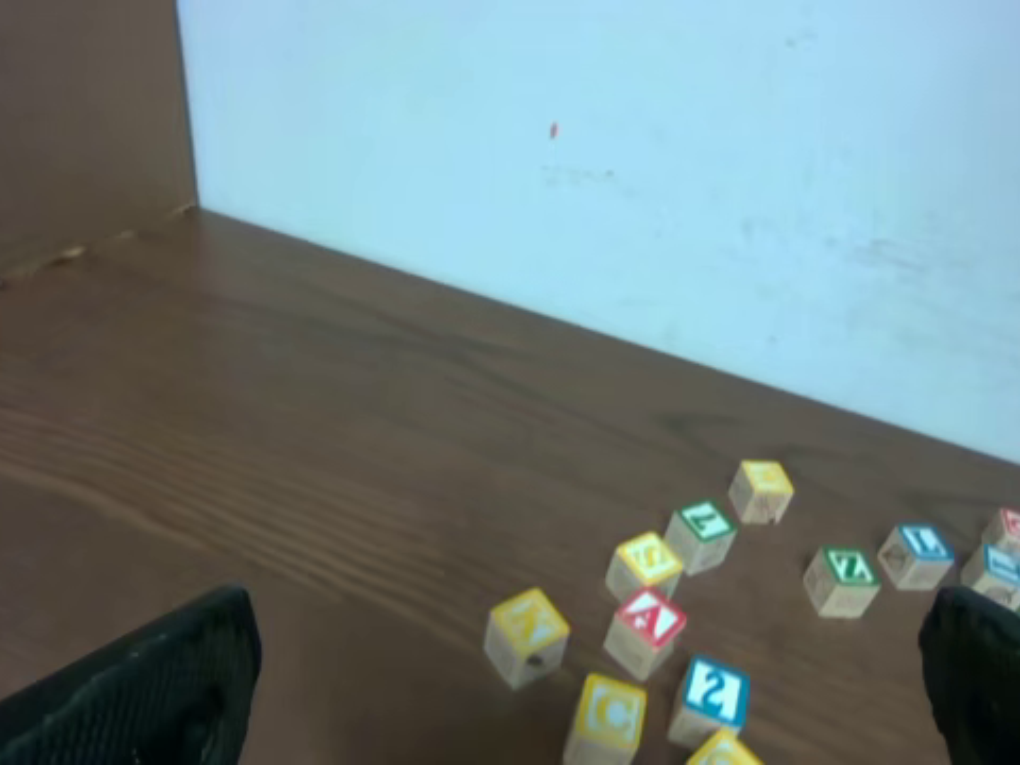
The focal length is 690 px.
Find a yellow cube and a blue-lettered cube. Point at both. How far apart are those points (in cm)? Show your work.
Yellow cube: pixel (761, 487), depth ≈ 46.2 cm
Blue-lettered cube: pixel (912, 555), depth ≈ 44.2 cm
Difference across the image ≈ 10.1 cm
Depth difference = 46.2 - 44.2 = 2.0 cm
Distance = √(difference across the image² + depth difference²) = √(10.1² + 2.0²) = 10.3 cm
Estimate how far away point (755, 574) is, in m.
0.44
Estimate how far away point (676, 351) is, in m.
0.65
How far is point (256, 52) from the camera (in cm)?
60.2
